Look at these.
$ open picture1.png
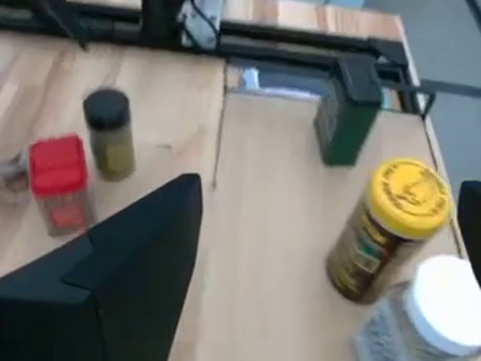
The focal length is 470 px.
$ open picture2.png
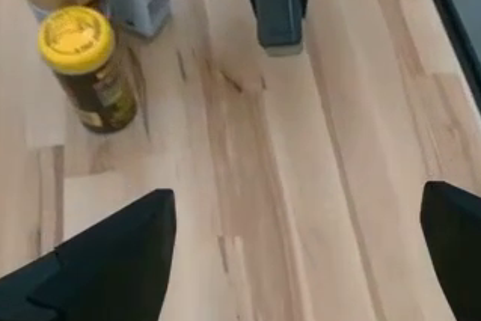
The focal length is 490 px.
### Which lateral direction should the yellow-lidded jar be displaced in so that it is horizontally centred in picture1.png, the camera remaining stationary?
left

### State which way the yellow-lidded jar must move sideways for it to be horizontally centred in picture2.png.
right

